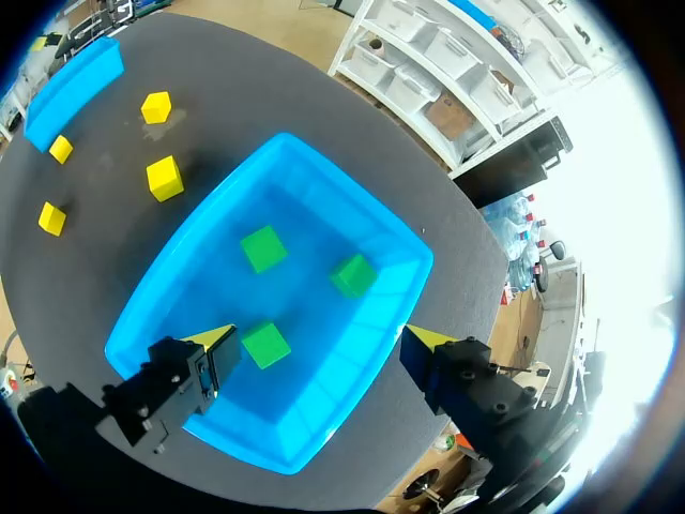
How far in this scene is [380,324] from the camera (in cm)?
17.1

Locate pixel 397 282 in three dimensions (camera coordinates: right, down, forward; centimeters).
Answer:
(5.9, 2.8, 19.1)

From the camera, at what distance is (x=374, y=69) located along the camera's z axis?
1.070m

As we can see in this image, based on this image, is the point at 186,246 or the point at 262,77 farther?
the point at 262,77

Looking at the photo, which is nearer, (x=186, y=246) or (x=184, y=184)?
(x=186, y=246)

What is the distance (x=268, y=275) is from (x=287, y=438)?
15.1 cm

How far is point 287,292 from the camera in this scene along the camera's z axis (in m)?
0.201

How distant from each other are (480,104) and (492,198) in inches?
27.78

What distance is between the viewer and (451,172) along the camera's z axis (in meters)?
1.319

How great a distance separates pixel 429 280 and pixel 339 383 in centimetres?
17.0

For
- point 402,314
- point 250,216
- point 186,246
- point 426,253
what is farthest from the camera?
point 250,216

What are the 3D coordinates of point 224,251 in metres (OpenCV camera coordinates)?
(-0.095, 0.000, 0.190)

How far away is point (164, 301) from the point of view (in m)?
0.145

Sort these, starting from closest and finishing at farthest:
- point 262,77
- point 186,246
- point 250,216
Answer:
point 186,246 < point 250,216 < point 262,77

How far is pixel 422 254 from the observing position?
0.590 feet

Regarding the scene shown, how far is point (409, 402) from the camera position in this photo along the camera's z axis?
22.2cm

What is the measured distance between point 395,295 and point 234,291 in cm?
13.9

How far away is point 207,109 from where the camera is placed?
21.6 cm

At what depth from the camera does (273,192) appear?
21.3cm

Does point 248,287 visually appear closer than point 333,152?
Yes

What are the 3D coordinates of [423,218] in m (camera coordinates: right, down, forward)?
(0.122, -0.041, 0.277)

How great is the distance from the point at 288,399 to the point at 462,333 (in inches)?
9.60

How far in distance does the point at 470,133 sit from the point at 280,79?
1546 millimetres
